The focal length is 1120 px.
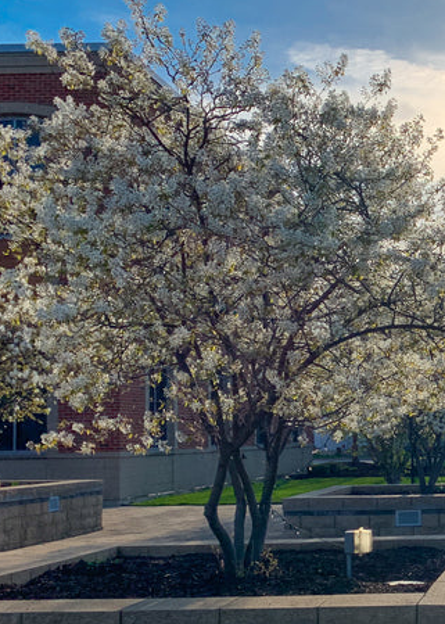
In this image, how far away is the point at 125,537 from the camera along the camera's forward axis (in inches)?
648

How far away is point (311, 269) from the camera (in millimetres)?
7239

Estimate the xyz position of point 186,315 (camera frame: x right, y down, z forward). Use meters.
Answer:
(-0.24, 0.02, 7.41)

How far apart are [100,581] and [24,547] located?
7.99 m

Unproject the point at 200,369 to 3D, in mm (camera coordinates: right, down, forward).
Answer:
(-150, 389, 7579)

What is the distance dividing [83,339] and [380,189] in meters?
2.29

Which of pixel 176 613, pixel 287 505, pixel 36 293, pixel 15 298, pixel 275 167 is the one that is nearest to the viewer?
pixel 176 613

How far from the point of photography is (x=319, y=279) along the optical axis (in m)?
7.83

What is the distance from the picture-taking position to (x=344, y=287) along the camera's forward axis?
307 inches

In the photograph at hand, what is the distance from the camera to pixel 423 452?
18.8 metres

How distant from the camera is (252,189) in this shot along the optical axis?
7.37 meters

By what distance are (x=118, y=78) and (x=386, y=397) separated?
3.19 m

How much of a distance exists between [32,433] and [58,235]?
18.4 m

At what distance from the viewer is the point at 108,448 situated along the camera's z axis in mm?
24329

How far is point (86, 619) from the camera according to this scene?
5.71 metres

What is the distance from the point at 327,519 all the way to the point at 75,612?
32.5 feet

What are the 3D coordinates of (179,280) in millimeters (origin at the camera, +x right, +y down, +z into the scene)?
(-280, -202, 7319)

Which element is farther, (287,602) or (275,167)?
(275,167)

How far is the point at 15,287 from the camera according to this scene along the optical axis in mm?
8441

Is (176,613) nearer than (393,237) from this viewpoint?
Yes

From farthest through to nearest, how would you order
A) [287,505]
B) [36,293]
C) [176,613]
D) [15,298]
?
[15,298]
[287,505]
[36,293]
[176,613]

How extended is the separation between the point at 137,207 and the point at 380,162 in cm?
189
